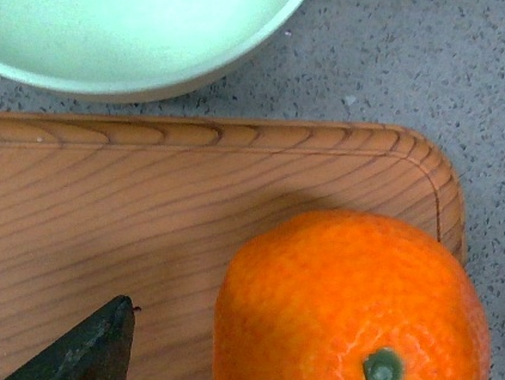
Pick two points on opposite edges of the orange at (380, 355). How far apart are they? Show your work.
Real span ≈ 6.1 cm
Endpoints: (213, 355), (481, 355)
Span in pixels = 481 - 213 = 268 px
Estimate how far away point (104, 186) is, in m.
0.163
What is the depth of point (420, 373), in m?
0.100
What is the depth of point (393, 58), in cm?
19.3
